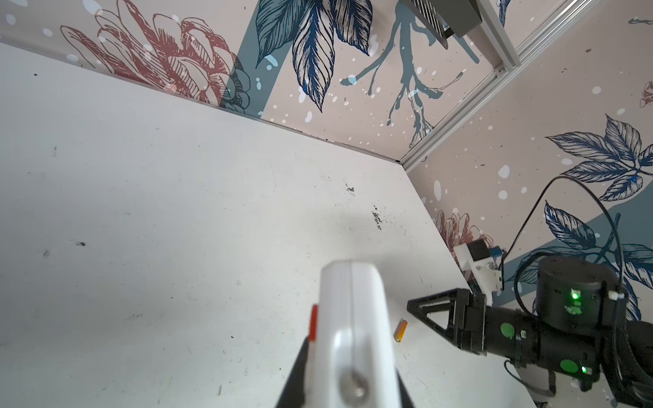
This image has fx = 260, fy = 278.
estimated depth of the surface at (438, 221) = 33.5 inches
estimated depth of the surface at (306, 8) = 17.9 inches
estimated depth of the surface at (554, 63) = 24.6 inches
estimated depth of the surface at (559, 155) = 24.0 inches
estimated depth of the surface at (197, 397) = 10.2 inches
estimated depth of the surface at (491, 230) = 28.5 inches
